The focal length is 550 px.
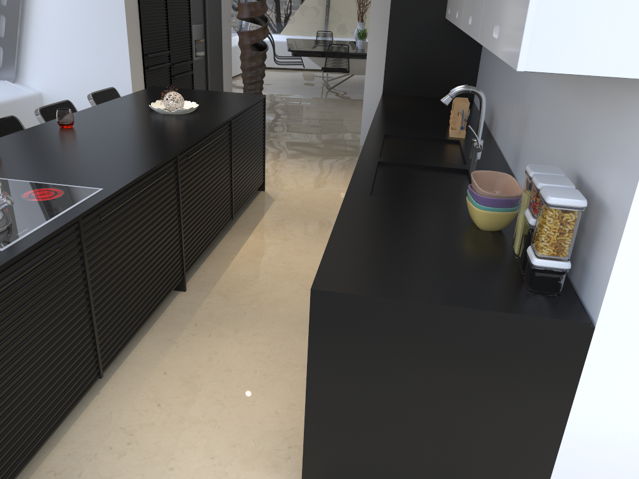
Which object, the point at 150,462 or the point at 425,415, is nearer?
the point at 425,415

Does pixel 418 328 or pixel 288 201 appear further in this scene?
pixel 288 201

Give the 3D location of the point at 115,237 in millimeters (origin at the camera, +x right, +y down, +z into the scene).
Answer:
(-890, -10, 2409)

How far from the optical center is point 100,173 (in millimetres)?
2566

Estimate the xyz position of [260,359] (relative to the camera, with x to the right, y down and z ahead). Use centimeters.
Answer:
(-29, 59, 273)

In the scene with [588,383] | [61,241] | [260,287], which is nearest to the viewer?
[588,383]

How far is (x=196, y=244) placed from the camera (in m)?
3.42

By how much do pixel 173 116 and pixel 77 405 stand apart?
81.4 inches

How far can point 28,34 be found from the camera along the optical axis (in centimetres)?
530

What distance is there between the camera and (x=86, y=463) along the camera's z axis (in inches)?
82.5

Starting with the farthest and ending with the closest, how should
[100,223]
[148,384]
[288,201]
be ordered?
[288,201]
[148,384]
[100,223]

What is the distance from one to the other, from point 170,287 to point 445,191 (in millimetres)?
1584

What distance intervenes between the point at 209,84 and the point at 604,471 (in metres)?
6.48

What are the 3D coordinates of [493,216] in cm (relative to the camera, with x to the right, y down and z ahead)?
(65, -9, 207)

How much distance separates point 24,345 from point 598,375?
1832mm

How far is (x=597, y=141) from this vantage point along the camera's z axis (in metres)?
1.71

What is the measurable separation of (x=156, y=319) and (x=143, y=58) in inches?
134

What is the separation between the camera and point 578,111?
1.93m

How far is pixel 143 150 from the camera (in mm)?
2945

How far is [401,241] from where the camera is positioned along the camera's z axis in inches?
79.5

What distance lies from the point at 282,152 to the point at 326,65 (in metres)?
4.26

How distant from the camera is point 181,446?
2.19m

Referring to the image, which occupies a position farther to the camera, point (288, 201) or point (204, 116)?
point (288, 201)
